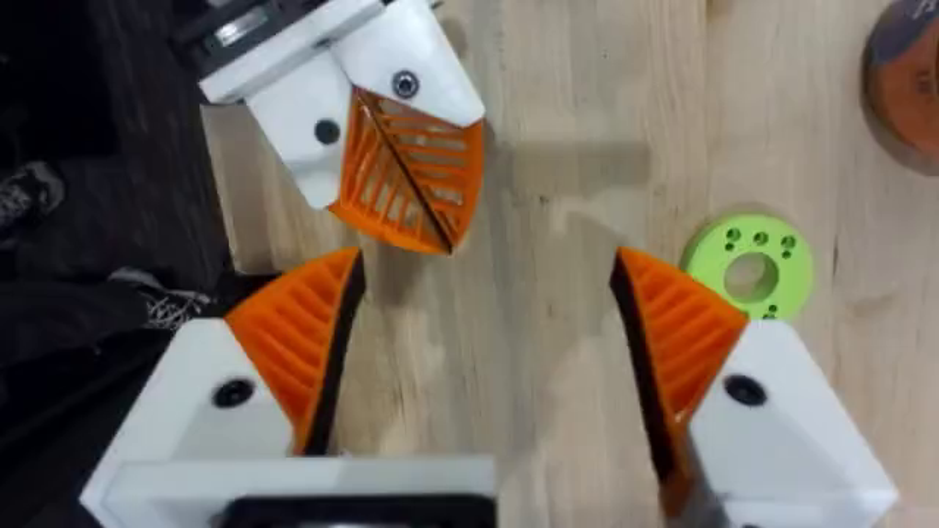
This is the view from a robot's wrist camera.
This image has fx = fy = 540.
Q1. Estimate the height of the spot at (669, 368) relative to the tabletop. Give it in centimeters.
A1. It's 29.6 cm up.

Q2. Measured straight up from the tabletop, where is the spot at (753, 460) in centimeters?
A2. It's 32.0 cm up.

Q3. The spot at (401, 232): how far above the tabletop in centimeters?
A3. It's 16.7 cm up.

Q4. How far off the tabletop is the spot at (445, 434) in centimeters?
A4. It's 0.0 cm up.

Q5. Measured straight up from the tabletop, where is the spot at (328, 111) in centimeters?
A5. Its height is 17.7 cm.

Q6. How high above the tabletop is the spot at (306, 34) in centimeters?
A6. It's 19.3 cm up.

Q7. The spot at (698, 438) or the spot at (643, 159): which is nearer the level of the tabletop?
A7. The spot at (643, 159) is lower.

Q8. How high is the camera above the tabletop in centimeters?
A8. The camera is at 39.3 cm.

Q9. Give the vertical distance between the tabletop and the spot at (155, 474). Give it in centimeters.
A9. Its height is 32.7 cm.

